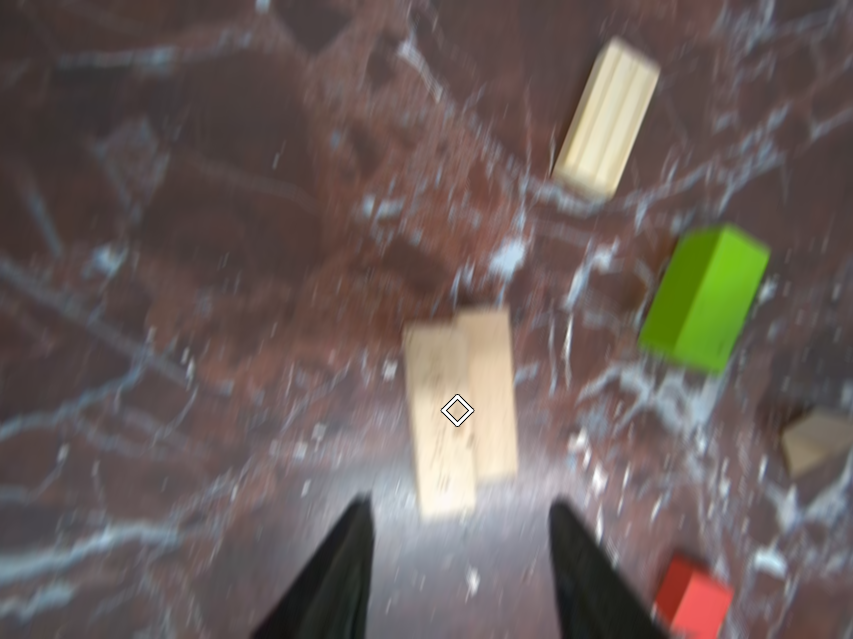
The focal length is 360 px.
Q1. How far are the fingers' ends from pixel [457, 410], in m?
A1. 0.060

